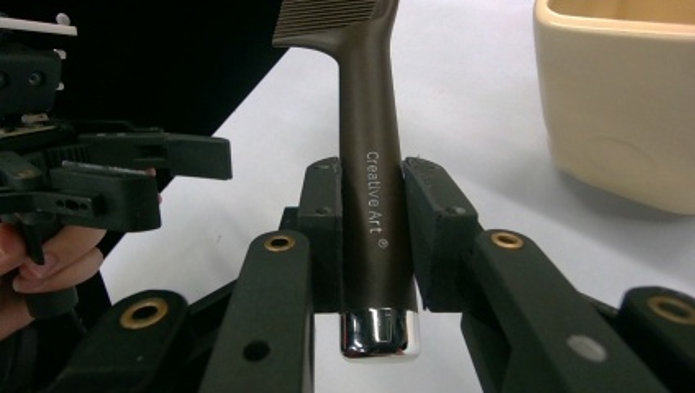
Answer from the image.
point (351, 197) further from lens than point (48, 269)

Nope.

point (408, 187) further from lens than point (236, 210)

Nope.

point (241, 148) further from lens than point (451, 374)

Yep.

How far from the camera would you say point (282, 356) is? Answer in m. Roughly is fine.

About 0.05 meters.

